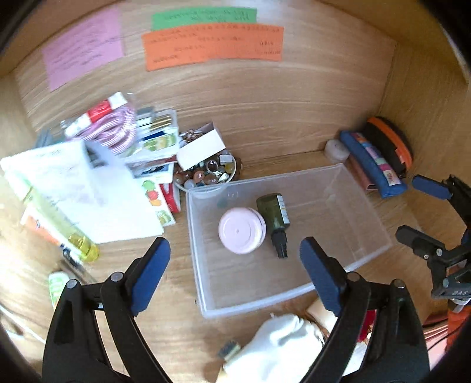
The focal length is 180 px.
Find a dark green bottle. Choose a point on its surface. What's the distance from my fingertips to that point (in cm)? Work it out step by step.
Where the fingertips would meet: at (235, 238), depth ≈ 13.1 cm
Dark green bottle: at (270, 205), depth ≈ 25.1 cm
Ahead = object depth − fingertip depth = 25.1 − 13.1 = 12.0 cm
Right of the fingertips ≈ 4.9 cm
Down from the fingertips ≈ -1.5 cm
Distance = √(ahead² + right² + down²) = √(12.0² + 4.9² + (-1.5)²) = 13.0 cm
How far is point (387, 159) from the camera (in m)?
0.296
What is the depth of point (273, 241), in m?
0.247
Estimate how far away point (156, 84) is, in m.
0.217
